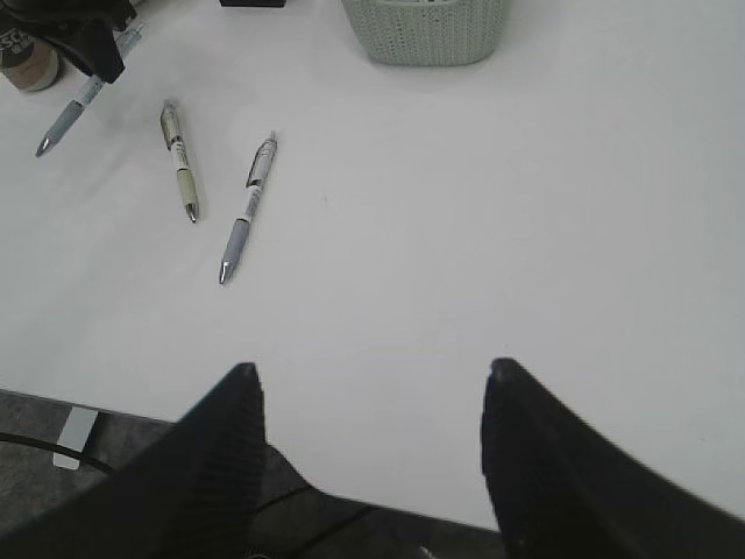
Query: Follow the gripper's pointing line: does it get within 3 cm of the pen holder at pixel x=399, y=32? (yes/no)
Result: No.
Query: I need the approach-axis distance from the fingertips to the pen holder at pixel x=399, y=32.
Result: 41.6 cm.
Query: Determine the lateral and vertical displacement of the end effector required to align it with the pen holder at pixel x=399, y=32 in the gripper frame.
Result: Right by 3.4 cm, up by 4.6 cm.
